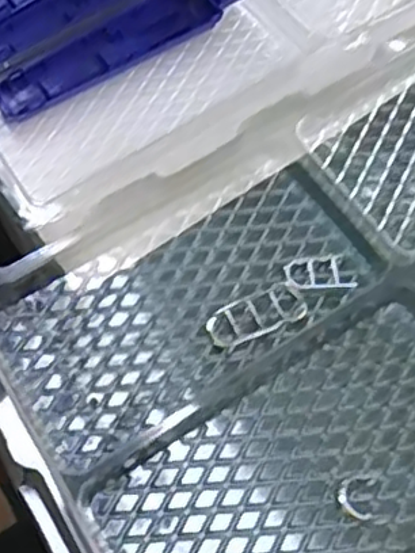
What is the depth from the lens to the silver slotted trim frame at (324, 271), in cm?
41.2
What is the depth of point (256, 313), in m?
0.400
